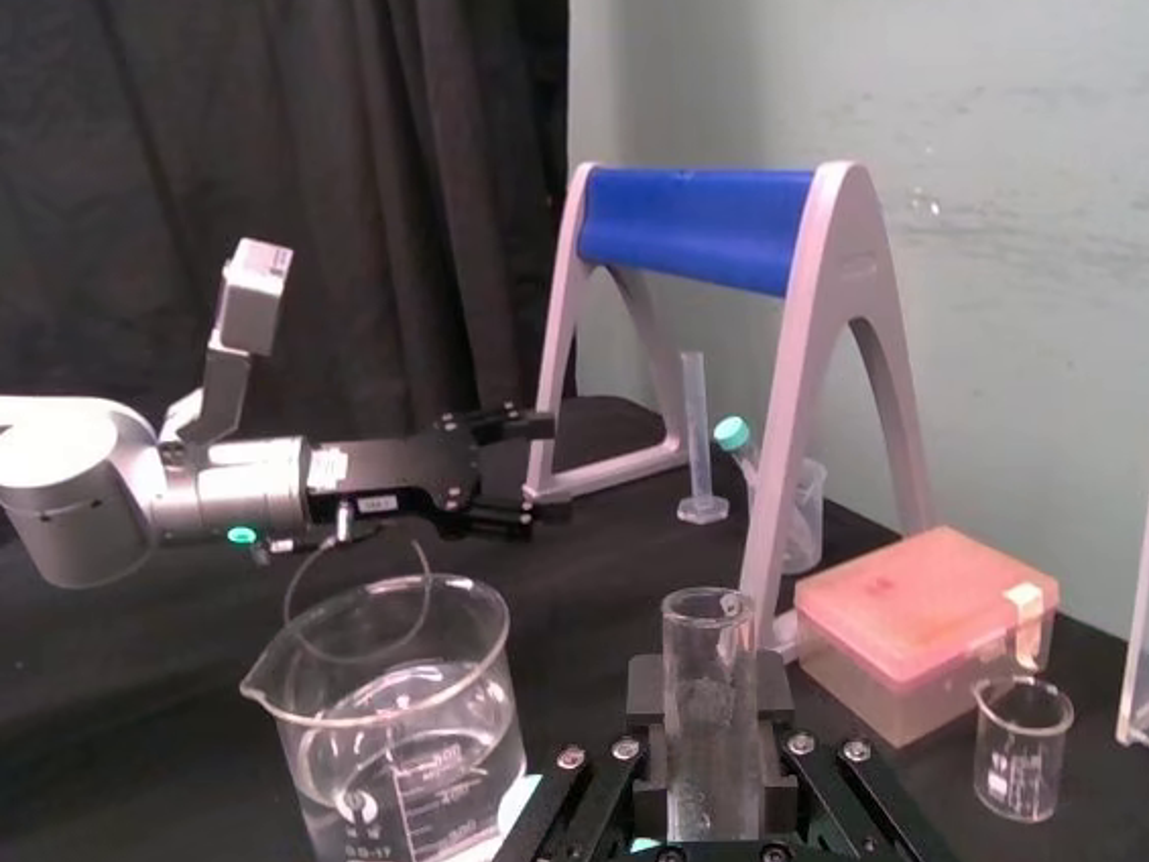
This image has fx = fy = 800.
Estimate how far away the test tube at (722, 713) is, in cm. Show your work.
Physical size ≈ 1.7 cm
Edges: (666, 715), (756, 713)
Size in pixels = sqrt((756 - 666)^2 + (715 - 713)^2) = 90 px
Depth = focal length * physical size / size in pixels = 800 * 1.7 / 90 = 15.1 cm
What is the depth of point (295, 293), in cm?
118.2
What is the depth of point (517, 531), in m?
0.451
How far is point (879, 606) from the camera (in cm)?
41.6
